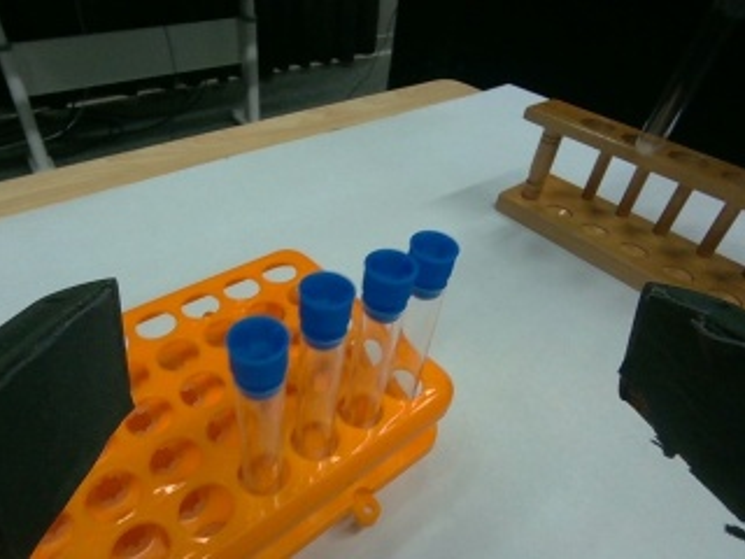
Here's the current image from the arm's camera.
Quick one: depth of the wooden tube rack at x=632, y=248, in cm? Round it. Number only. 35
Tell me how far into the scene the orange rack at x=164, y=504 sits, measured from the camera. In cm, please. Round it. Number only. 17
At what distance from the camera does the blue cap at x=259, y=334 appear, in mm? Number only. 131
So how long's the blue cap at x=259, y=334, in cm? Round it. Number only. 2
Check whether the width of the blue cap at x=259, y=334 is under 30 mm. yes
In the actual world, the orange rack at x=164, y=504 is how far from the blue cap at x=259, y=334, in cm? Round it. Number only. 8
